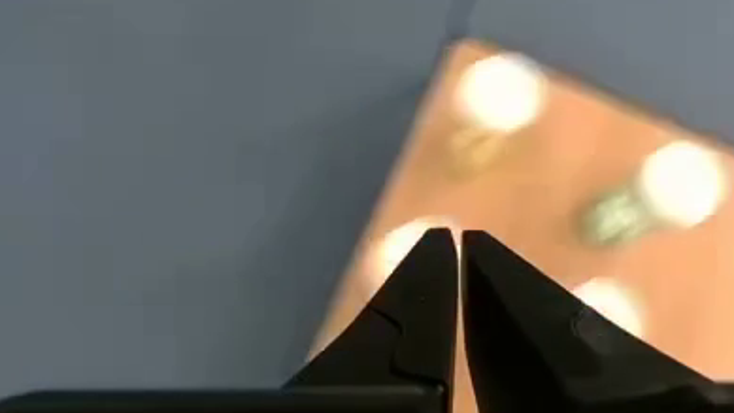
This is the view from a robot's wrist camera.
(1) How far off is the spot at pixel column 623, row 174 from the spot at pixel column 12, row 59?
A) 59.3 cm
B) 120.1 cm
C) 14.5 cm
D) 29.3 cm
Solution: D)
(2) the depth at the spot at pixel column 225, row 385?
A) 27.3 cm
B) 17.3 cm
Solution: A)
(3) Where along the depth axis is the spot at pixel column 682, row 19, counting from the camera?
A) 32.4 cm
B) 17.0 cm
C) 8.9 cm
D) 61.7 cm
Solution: A)
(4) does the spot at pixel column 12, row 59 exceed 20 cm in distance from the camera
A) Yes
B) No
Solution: A)
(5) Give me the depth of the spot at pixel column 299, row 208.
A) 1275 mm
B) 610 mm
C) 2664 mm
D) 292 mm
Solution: D)
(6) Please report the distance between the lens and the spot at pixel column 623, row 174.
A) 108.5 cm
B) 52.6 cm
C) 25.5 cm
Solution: C)
